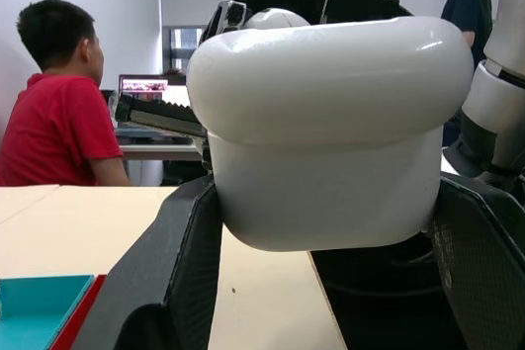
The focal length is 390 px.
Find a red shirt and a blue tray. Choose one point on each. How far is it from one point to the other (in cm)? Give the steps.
Red shirt: at (59, 129), depth ≈ 94.0 cm
Blue tray: at (9, 340), depth ≈ 29.0 cm
Gap in the image plane ≈ 38.9 cm
Depth gap = 94.0 − 29.0 = 65.0 cm
Distance = √(gap in the image plane² + depth gap²) = √(38.9² + 65.0²) = 75.8 cm
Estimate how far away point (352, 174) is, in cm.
8.4
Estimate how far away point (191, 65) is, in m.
0.08
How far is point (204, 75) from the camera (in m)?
0.07
